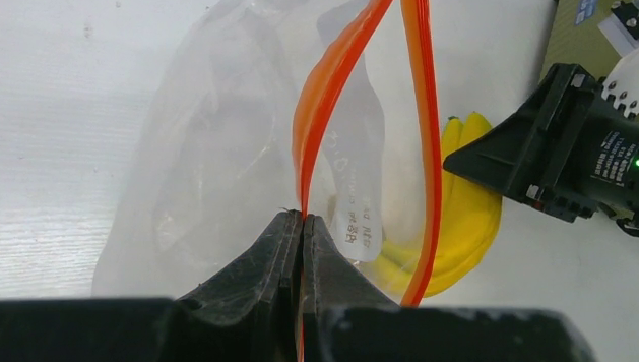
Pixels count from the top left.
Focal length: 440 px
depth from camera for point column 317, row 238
11.9 centimetres
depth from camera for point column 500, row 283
47.0 centimetres
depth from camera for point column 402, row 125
46.8 centimetres
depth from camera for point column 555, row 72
30.6 centimetres
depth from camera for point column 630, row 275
57.2 centimetres
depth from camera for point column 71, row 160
32.0 centimetres
